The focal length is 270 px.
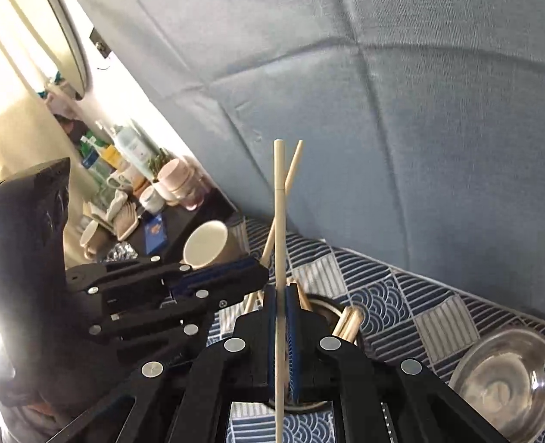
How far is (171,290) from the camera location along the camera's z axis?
0.15 meters

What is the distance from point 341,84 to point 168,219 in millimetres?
501

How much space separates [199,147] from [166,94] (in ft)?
0.37

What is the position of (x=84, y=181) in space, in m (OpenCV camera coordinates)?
(-0.716, -0.157, 0.821)

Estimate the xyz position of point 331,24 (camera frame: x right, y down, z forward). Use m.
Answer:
(0.037, -0.124, 0.130)

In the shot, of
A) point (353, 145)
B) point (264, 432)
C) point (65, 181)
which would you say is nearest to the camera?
point (65, 181)

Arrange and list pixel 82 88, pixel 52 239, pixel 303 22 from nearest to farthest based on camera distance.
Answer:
1. pixel 52 239
2. pixel 303 22
3. pixel 82 88

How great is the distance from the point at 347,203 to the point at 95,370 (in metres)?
0.28

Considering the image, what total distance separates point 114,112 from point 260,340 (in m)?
0.69

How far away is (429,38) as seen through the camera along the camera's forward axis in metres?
0.10

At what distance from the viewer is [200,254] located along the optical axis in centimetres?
47.3

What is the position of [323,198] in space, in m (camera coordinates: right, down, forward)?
(0.062, -0.028, 0.322)

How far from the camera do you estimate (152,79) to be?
32.1 centimetres

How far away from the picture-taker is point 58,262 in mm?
96

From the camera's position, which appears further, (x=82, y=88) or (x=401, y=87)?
(x=82, y=88)

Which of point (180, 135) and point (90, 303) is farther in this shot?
point (180, 135)

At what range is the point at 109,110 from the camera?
55.7cm

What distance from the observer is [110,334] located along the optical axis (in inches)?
3.83

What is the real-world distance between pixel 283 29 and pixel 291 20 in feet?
0.04

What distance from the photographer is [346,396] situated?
0.06 m

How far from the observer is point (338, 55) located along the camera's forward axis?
0.485 feet

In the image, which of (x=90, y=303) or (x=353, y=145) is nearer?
(x=90, y=303)

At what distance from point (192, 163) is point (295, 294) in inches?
18.42
